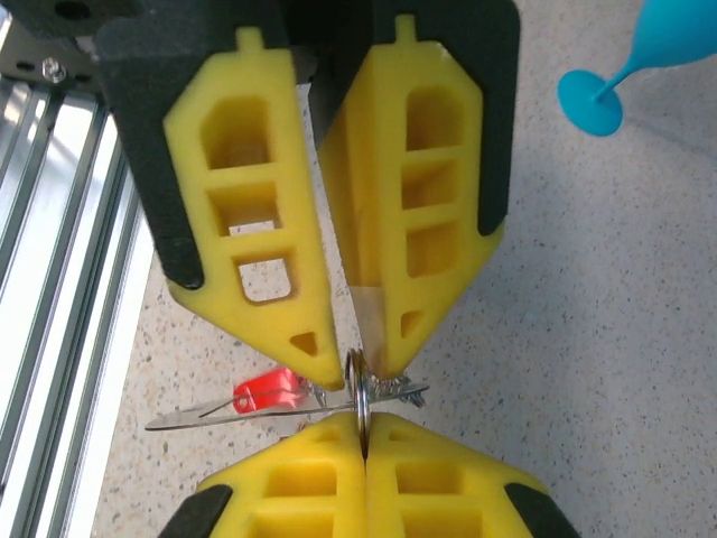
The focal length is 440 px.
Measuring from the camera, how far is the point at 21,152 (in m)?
0.28

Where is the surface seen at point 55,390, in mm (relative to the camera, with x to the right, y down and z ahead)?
(-178, 68, 253)

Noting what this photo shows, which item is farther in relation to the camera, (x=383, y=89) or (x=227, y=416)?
(x=227, y=416)

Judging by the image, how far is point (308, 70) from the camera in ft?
0.36

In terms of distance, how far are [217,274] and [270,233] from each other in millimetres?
11

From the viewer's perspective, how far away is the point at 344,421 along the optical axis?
85mm

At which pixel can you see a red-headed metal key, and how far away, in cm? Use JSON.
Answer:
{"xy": [269, 392], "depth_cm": 27.3}

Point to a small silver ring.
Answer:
(359,381)

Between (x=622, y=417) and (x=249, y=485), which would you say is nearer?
(x=249, y=485)

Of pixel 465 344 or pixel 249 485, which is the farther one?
pixel 465 344

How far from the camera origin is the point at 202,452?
0.861 feet

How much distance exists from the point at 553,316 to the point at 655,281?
0.385ft

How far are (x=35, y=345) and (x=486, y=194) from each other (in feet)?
0.93

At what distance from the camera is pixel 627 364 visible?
14.05 inches

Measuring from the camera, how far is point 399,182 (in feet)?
0.25

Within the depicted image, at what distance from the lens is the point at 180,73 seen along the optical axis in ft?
0.20

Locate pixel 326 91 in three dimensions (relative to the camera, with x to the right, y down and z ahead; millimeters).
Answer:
(-8, -43, 104)

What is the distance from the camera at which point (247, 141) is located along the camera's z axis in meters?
0.07

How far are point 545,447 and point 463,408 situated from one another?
0.229 ft
